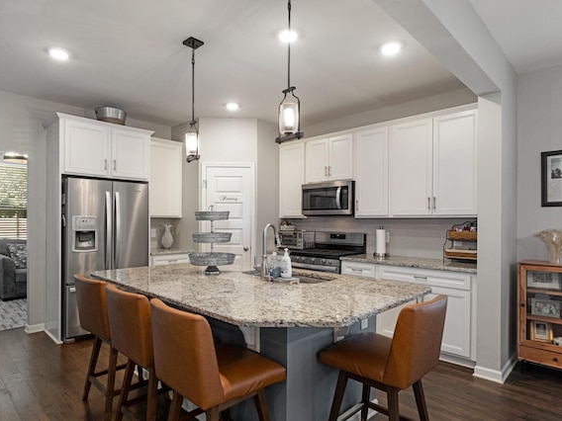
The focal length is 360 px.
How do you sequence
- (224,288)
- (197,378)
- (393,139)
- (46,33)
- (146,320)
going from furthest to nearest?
1. (393,139)
2. (46,33)
3. (224,288)
4. (146,320)
5. (197,378)

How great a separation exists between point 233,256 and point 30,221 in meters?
2.82

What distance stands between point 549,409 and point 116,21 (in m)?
3.98

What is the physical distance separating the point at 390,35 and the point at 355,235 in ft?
8.09

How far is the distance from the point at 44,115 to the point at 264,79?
263 cm

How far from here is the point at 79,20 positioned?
2.49m

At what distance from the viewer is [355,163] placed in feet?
13.9

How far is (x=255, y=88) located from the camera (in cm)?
378

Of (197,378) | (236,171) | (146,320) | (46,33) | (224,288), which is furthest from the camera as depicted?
(236,171)

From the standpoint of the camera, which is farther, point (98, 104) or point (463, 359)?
point (98, 104)

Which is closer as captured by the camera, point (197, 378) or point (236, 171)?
point (197, 378)

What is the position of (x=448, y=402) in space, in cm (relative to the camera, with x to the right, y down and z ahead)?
(117, 135, 258)

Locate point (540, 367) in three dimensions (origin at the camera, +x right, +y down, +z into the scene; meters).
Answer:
(2.22, 1.34, 3.17)

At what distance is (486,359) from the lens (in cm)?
301

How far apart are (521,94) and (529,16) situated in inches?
45.5

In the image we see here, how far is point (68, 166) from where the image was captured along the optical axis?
3.77m

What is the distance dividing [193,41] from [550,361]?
376 cm

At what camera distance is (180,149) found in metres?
5.05

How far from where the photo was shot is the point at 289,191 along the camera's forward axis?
4980 millimetres

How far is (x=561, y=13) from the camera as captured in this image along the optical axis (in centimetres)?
241

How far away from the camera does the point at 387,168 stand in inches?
157

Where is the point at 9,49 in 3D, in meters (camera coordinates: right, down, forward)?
(-2.20, -1.30, 2.91)

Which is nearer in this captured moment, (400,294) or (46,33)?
(400,294)
